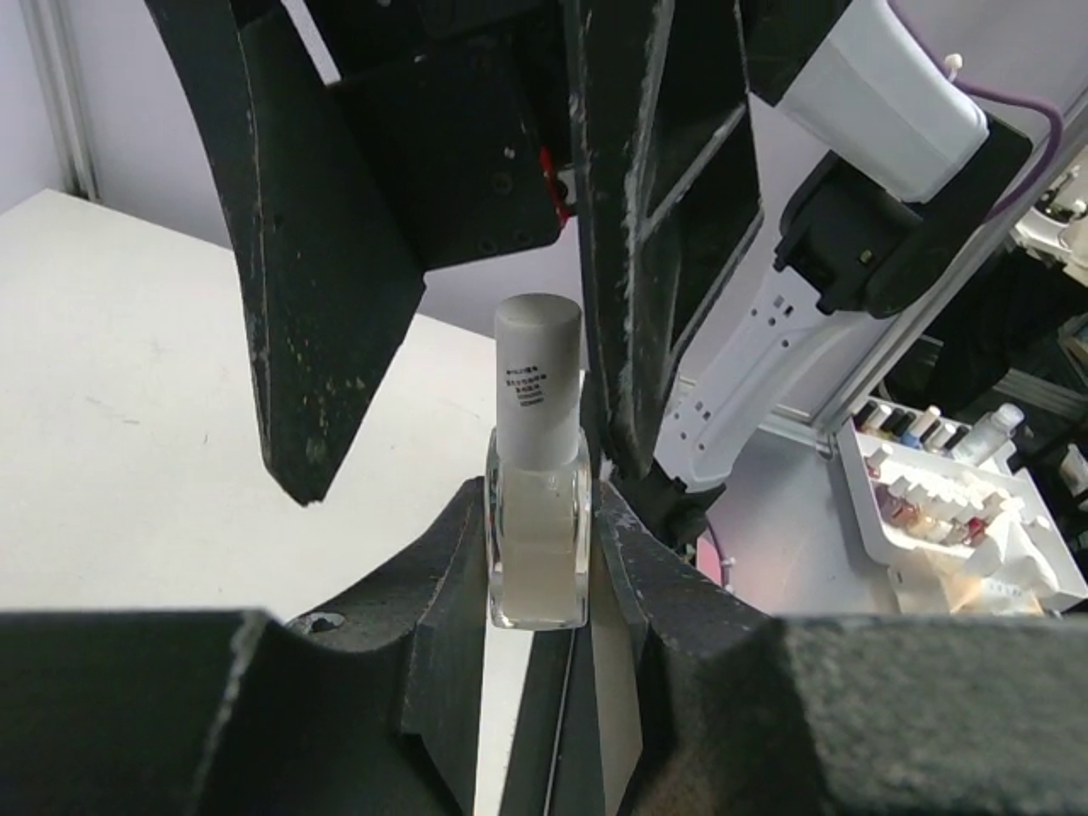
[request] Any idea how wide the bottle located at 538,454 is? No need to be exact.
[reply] I'd put it at 2 cm.
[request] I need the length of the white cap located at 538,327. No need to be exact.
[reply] around 3 cm
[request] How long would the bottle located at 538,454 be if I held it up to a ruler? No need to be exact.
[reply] 7 cm, roughly.
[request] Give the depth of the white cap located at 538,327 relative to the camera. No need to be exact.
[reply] 12 cm.
